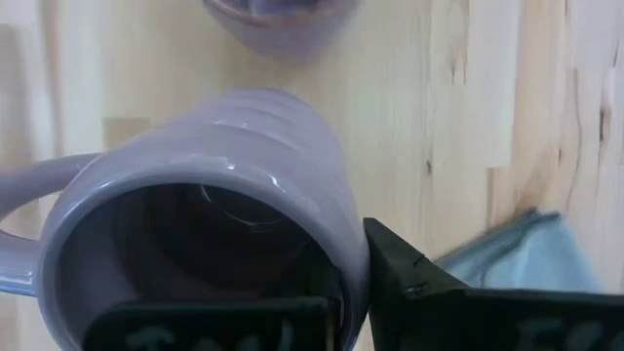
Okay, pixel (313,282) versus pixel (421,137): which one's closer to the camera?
pixel (313,282)

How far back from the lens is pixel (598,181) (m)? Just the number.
0.289

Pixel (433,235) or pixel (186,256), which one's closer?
pixel (186,256)

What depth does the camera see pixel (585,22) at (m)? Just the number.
0.274

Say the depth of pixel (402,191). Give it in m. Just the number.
0.284

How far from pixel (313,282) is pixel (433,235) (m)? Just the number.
0.252

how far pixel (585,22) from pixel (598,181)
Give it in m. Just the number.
0.142

